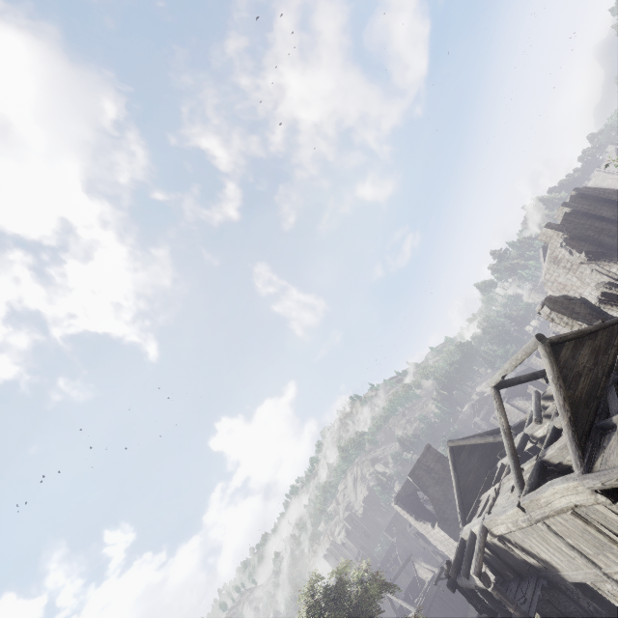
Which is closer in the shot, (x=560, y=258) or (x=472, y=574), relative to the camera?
(x=472, y=574)

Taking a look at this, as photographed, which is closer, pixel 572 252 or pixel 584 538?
pixel 584 538

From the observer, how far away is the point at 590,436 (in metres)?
10.6

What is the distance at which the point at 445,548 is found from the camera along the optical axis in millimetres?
29578

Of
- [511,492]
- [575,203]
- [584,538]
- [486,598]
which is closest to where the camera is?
[584,538]

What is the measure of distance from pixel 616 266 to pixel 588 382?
781 inches

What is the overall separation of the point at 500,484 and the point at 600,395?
932 cm

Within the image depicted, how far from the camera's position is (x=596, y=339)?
13.1 m

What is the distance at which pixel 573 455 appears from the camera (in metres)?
10.3

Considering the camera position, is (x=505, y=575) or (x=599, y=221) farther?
(x=599, y=221)

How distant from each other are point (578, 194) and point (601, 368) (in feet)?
97.7

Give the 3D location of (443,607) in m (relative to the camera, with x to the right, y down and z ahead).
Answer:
(13.67, 30.33, 31.36)

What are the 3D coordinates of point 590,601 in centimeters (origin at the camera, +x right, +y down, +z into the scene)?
(1206, 1252, 1324)

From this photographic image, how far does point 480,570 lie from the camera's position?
15344 millimetres

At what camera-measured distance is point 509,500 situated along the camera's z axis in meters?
15.1

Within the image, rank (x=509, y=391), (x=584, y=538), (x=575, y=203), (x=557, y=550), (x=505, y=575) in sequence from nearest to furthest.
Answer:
(x=584, y=538) < (x=557, y=550) < (x=505, y=575) < (x=575, y=203) < (x=509, y=391)

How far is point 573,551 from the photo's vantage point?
39.4 feet

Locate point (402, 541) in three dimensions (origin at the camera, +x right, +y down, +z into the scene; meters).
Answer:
(20.22, 50.40, 67.06)

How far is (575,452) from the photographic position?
10.3 metres

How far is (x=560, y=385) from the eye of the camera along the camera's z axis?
1166cm

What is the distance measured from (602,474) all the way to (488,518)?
30.7 ft

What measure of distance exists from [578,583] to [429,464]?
17858 millimetres

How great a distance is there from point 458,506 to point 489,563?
3.14 meters
